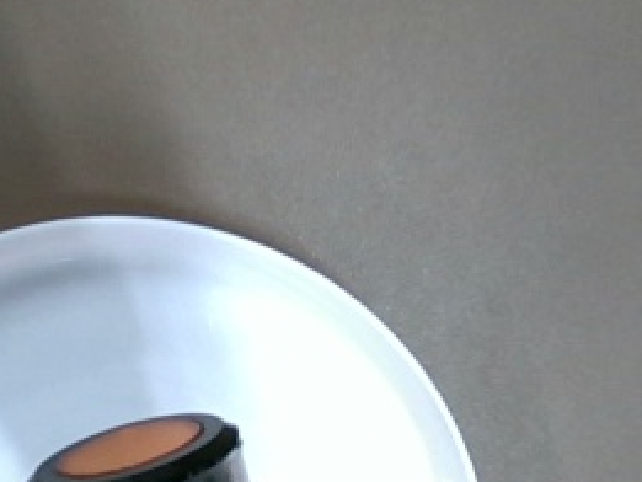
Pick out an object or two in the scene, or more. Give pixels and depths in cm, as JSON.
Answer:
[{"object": "plate", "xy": [274, 338], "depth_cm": 23.6}]

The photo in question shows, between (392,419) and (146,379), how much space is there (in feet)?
0.20

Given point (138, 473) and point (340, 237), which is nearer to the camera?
point (138, 473)

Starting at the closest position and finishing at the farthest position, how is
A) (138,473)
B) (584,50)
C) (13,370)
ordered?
(138,473) → (13,370) → (584,50)

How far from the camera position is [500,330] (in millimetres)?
251

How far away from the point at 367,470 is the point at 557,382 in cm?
5.6

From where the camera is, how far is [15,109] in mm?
229

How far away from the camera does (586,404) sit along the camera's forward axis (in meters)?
0.26

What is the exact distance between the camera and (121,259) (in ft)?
0.74

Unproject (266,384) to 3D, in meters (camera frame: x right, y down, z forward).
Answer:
(-0.014, 0.036, 0.237)

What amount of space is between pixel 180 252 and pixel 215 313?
0.02 meters

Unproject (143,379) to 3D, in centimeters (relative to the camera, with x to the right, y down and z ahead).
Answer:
(-4.4, 3.5, 23.3)

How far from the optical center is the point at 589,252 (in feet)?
0.83

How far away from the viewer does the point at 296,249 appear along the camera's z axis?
0.793ft

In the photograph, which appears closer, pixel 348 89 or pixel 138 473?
pixel 138 473

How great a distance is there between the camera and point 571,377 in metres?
0.26

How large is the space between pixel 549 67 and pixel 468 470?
0.10m

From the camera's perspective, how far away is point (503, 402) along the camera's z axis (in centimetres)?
25.3
